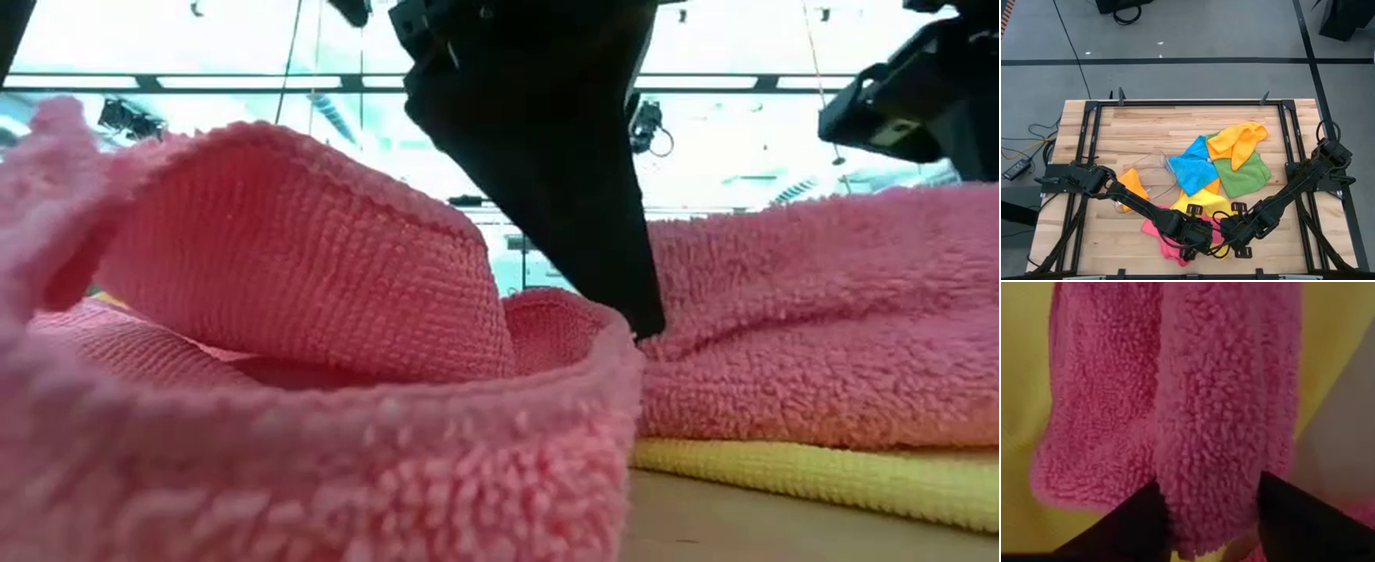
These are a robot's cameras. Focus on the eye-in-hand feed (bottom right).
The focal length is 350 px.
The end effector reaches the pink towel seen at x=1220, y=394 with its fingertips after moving 0.1 in to the left, 1.3 in up and 0.3 in back.
